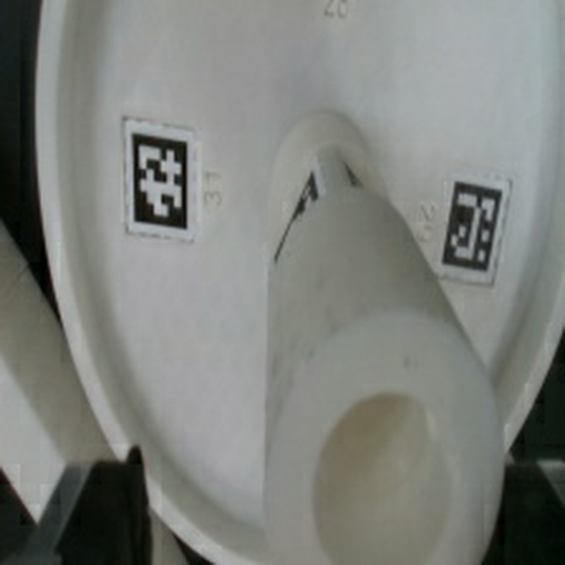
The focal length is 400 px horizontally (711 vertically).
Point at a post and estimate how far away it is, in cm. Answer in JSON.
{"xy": [379, 379], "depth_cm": 6.8}
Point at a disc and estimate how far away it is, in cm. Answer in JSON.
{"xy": [228, 303], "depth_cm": 16.5}
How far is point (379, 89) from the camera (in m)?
0.15
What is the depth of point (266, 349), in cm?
17.1
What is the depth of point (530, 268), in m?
0.17
